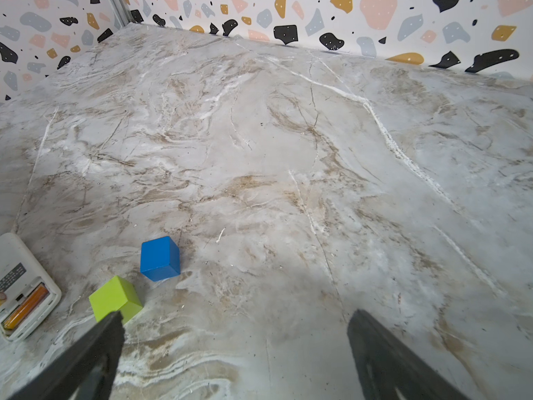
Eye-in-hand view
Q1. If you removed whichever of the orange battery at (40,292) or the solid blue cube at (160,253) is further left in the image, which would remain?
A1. the solid blue cube

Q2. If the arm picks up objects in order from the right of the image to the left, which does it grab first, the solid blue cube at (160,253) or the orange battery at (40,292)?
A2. the solid blue cube

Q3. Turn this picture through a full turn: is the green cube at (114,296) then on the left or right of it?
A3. left

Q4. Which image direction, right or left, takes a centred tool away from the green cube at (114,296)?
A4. right

